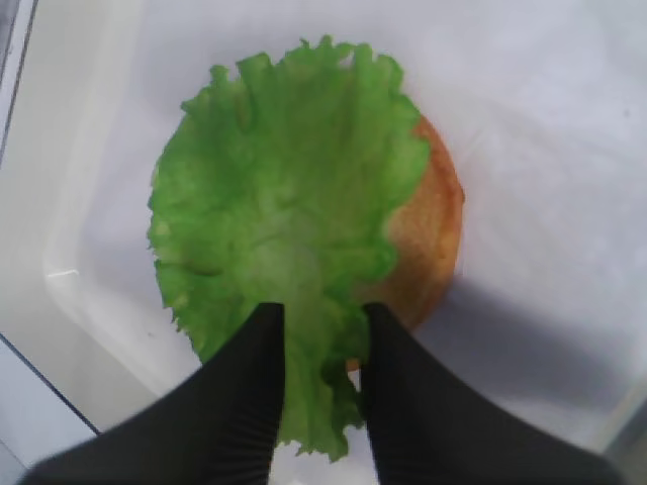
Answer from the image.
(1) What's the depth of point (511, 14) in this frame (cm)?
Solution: approx. 13.5 centimetres
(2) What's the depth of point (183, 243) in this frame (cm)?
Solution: approx. 15.7 centimetres
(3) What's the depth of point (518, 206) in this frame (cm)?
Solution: approx. 13.9 centimetres
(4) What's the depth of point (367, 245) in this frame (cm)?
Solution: approx. 12.6 centimetres
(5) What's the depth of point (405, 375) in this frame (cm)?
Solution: approx. 8.3 centimetres
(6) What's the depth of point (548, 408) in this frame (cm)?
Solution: approx. 14.2 centimetres
